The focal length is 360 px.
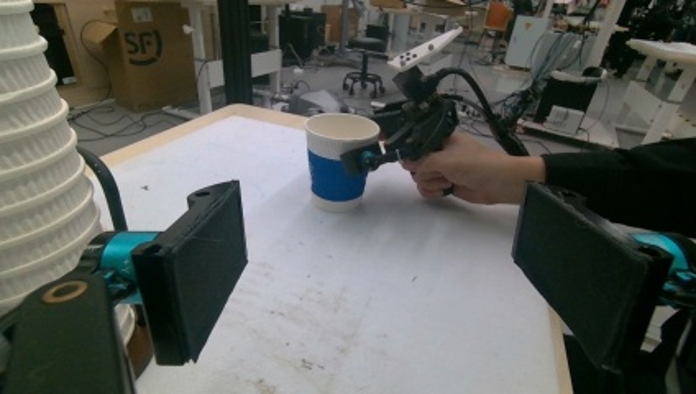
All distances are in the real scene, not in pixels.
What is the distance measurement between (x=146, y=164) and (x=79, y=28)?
254.6 cm

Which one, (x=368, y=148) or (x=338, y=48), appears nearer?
(x=368, y=148)

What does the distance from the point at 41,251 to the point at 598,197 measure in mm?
425

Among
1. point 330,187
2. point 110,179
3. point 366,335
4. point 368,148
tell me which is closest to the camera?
point 110,179

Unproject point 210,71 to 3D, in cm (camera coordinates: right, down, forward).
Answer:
(-82.1, -74.9, 211.7)

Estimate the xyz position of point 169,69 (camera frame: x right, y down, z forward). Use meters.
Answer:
(-1.224, -0.872, 2.428)

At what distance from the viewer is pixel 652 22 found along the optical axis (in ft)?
11.248

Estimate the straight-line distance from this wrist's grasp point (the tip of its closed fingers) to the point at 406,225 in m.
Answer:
0.279

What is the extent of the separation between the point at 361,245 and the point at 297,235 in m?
0.065

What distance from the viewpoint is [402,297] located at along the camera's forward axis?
297 mm

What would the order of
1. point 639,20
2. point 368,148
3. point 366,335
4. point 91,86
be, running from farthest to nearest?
1. point 639,20
2. point 91,86
3. point 368,148
4. point 366,335

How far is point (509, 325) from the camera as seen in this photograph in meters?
0.281

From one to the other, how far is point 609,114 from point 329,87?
2.533m

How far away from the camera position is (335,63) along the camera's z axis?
390.4 centimetres

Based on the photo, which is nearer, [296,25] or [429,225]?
[429,225]

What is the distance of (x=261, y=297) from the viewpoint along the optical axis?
0.930 ft

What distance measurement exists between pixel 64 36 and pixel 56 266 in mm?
2839

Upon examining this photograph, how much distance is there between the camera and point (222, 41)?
130.6 centimetres

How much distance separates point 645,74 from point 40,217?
163.63 inches

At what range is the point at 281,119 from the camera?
2.185 ft

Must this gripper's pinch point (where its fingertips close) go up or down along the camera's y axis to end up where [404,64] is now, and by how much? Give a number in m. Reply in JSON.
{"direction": "up", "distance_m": 0.134}

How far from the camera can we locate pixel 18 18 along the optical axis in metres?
0.138

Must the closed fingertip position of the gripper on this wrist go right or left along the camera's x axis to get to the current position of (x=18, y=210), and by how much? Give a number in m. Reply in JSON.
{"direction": "left", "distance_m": 0.147}

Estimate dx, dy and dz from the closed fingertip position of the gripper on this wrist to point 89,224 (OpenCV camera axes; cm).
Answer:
(-14.4, 0.7, 7.0)

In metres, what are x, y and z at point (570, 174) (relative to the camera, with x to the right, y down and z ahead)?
(0.219, -0.022, 0.349)

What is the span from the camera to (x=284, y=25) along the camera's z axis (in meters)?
3.579
